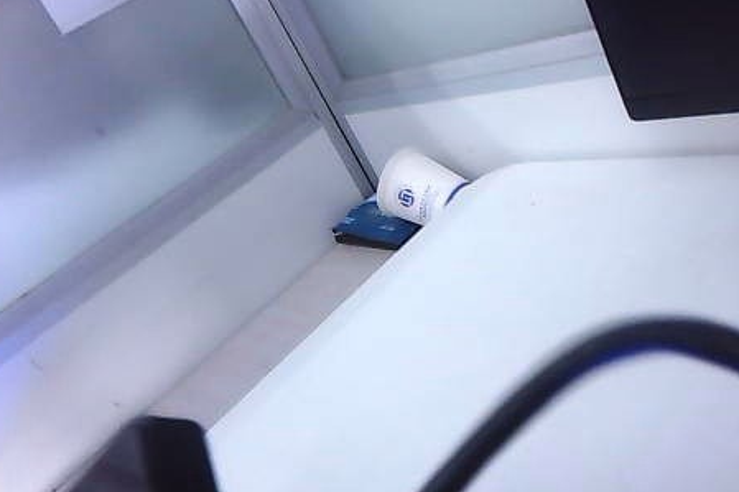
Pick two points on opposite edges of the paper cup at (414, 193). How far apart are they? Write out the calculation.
Real size: about 6.3 cm
Opposite edges: (401, 217), (433, 161)
Size in the image = sqrt((433 - 401)^2 + (217 - 161)^2) = 64 px
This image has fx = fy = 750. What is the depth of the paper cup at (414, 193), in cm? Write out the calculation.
Depth = focal length * real size / size in the image = 750 * 6.3 / 64 = 73.8 cm
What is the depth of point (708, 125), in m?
0.533
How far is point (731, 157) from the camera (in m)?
0.526
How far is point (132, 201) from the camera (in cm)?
72.9
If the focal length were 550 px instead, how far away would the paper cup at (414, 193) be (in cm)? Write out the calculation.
Depth = focal length * real size / size in the image = 550 * 6.3 / 64 = 54.1 cm
